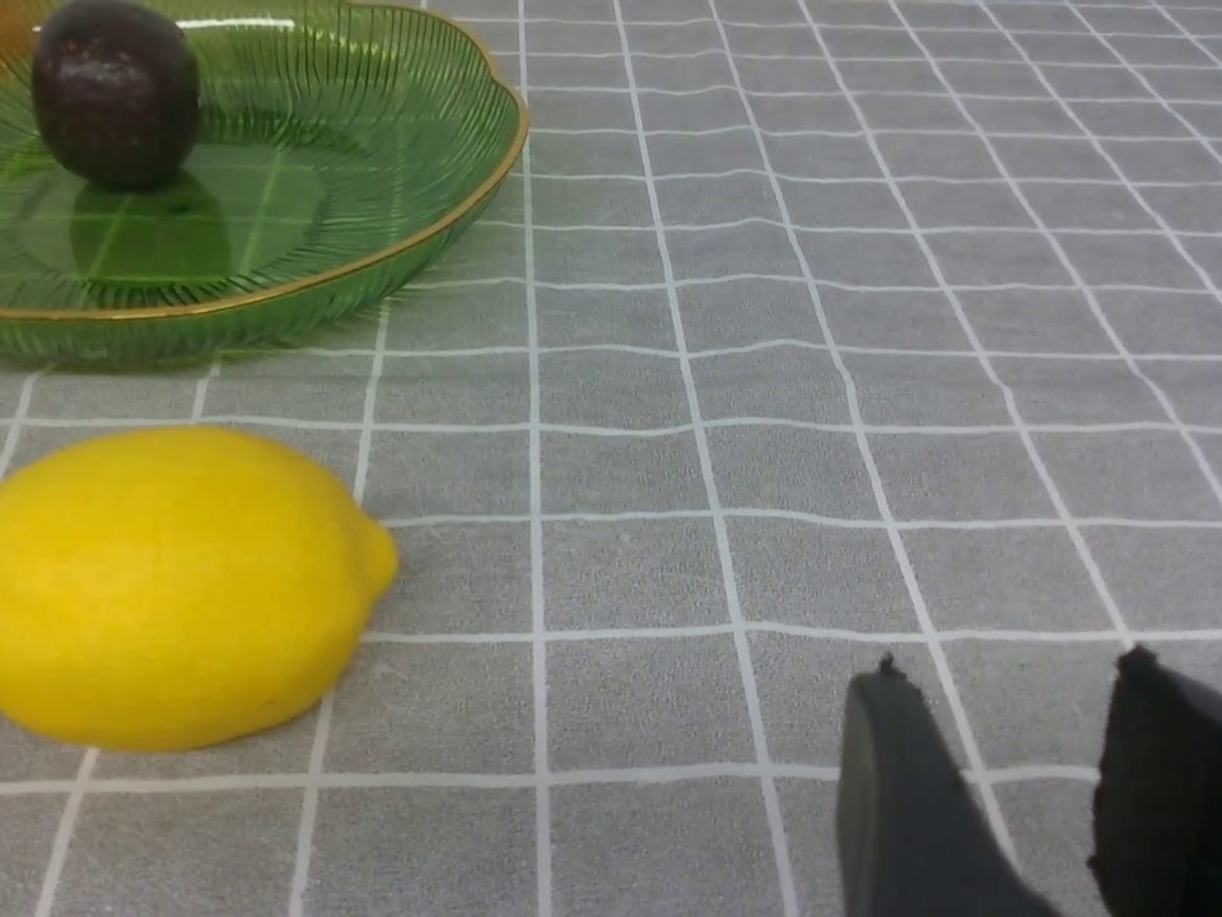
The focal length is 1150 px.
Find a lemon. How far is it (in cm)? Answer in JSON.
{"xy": [158, 581], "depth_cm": 21.3}
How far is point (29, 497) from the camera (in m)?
0.22
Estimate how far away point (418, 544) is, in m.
0.29
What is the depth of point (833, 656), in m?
0.27
